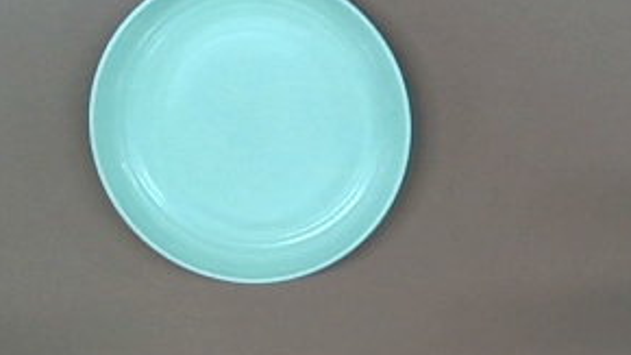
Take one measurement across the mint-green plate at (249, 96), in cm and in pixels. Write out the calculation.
Real size ≈ 19.8 cm
Edge pixels: (90, 124), (410, 124)
Size in pixels = 410 − 90 = 320 px
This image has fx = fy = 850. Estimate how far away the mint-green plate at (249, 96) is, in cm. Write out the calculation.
Distance from the camera = focal length × real size / size in pixels = 850 × 19.8 / 320 = 52.6 cm
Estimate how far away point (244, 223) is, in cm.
55.5
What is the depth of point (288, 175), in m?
0.549
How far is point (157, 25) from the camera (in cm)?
51.8
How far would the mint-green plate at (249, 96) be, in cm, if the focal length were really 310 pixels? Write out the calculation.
Distance from the camera = focal length × real size / size in pixels = 310 × 19.8 / 320 = 19.2 cm
